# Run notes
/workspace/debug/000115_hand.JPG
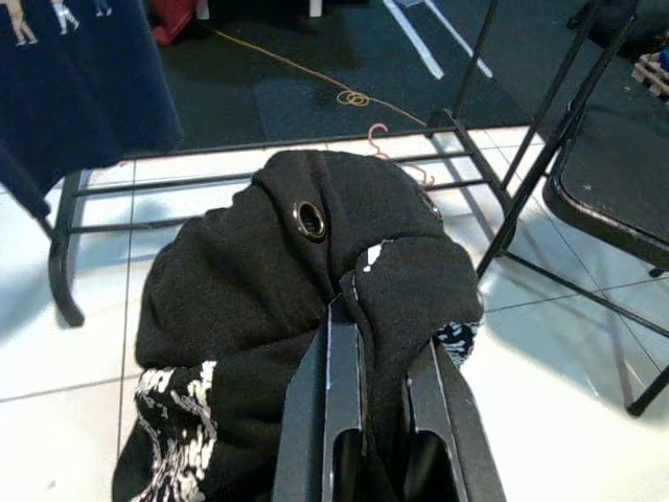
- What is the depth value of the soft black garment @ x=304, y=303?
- 11.7cm.
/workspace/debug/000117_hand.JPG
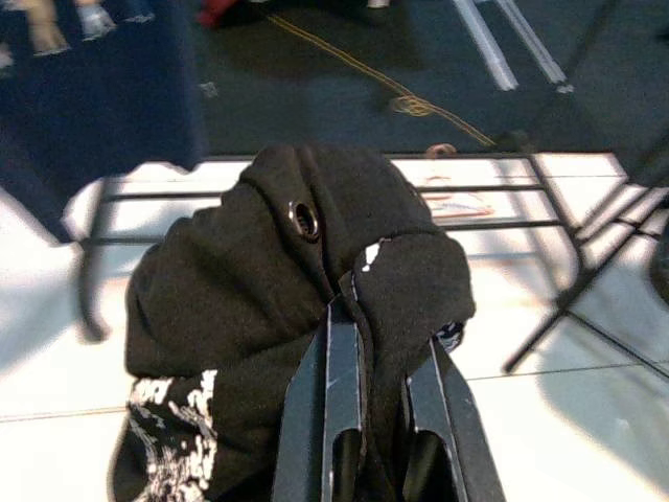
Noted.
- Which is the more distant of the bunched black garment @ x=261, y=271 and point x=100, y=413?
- Point x=100, y=413.
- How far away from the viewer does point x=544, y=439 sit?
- 76.7cm.
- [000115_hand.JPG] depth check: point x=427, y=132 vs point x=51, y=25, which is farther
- Point x=427, y=132.
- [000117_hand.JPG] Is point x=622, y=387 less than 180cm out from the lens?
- Yes.
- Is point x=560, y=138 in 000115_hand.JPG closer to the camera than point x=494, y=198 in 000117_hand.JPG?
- Yes.
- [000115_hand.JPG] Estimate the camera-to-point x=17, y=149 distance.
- 58.2cm.
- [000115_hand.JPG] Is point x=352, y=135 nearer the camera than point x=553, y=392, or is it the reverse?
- Point x=553, y=392.
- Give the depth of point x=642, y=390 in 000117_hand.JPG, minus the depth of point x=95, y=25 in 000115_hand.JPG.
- 26.7cm.
